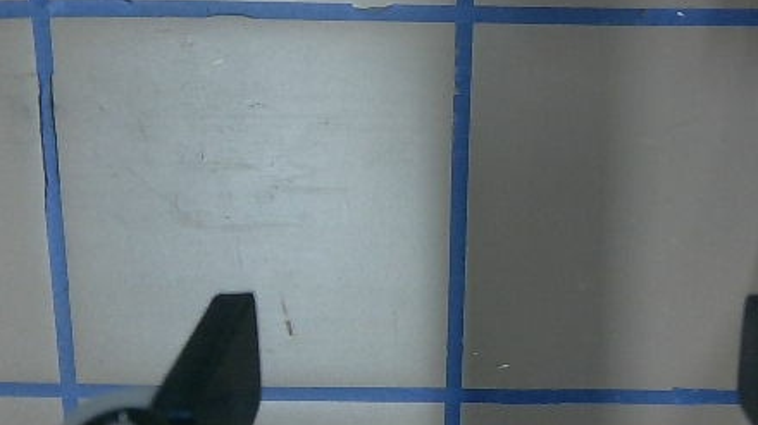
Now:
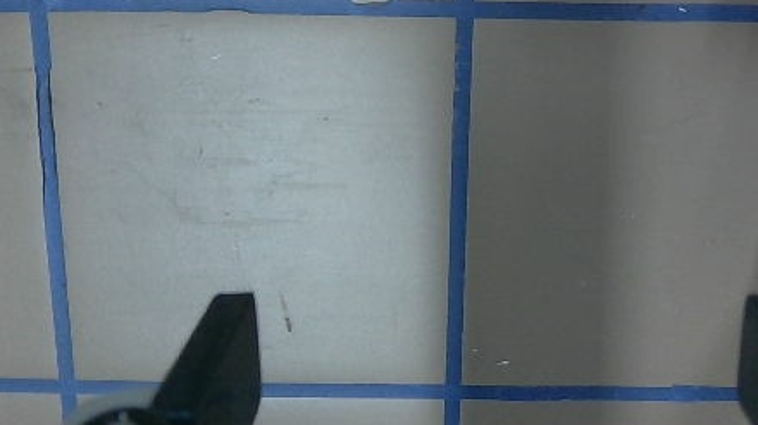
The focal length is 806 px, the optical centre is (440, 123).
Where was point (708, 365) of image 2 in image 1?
[708, 368]
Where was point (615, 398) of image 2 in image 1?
[616, 401]
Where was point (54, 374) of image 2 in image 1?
[55, 377]
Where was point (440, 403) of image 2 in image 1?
[440, 407]
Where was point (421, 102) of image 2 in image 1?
[421, 106]
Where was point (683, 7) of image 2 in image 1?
[681, 12]
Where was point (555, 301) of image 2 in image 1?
[555, 305]
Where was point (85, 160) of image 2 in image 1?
[87, 165]
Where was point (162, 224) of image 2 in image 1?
[164, 228]
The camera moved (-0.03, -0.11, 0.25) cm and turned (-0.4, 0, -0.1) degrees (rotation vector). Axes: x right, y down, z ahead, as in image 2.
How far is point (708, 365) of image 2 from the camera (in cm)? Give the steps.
Match in image 1: (708, 368)
Lens distortion: small
Without the rotation = (708, 368) rotated by (0.4, 0, 0.1) degrees = (707, 362)
Parallax in y = 362 - 365 = -3 px, too small to triangulate
Depth by eye ≈ 49.9 cm
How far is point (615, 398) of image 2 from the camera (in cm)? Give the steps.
Match in image 1: (616, 401)
Lens distortion: small
Without the rotation = (616, 401) rotated by (0.4, 0, 0.1) degrees = (615, 395)
Parallax in y = 395 - 398 = -3 px, too small to triangulate
Depth by eye ≈ 50.3 cm
